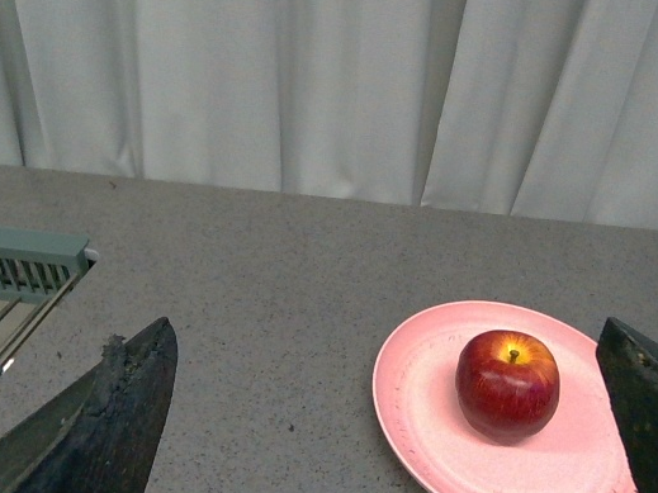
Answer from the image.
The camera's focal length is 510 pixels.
Question: Nearer to camera: the spot at (185, 34), or the spot at (25, 401)?
[1] the spot at (25, 401) [2] the spot at (185, 34)
Answer: [1]

Question: How much farther off is the spot at (184, 180) than the spot at (293, 458)?
[1] 182mm [2] 259mm [3] 369mm
Answer: [3]

Question: Range to the spot at (155, 29)?
[1] 635mm [2] 1281mm
Answer: [1]

Question: Checking: how far is the spot at (308, 60) from my camera right now?
[1] 405mm [2] 638mm [3] 257mm [4] 163mm
Answer: [2]

